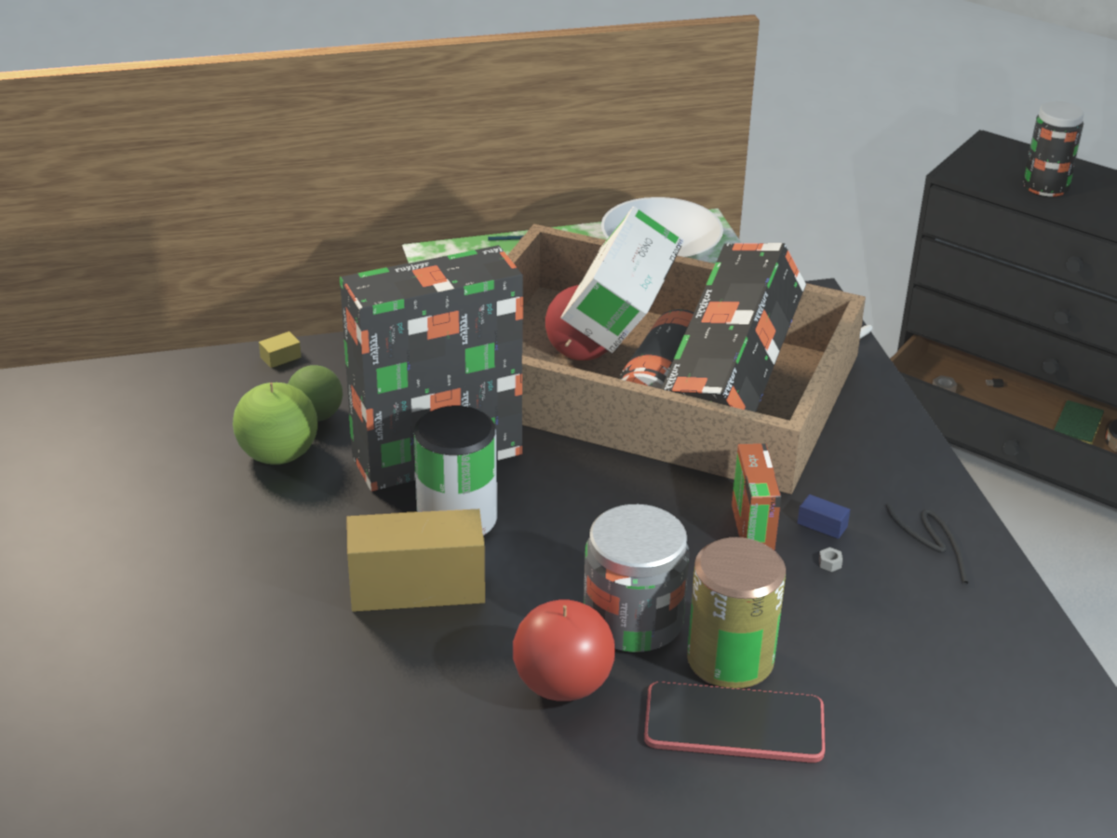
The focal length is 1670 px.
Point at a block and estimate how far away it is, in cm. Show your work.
Position in the image: (823, 516)
Opposite edges: (800, 507), (847, 525)
Apparent size = sqrt((847 - 800)^2 + (525 - 507)^2) = 50 px
Actual size: about 4.7 cm
Distance = focal length * actual size / apparent size = 1670 * 4.7 / 50 = 157.0 cm
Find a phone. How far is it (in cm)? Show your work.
Position in the image: (734, 722)
Opposite edges: (646, 714), (823, 729)
Apparent size = sqrt((823 - 646)^2 + (729 - 714)^2) = 178 px
Actual size: about 14.4 cm
Distance = focal length * actual size / apparent size = 1670 * 14.4 / 178 = 135.1 cm
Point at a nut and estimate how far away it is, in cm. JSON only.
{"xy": [830, 560], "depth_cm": 151.9}
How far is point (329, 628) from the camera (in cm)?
145.1
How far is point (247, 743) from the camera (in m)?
1.342
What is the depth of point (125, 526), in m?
1.556
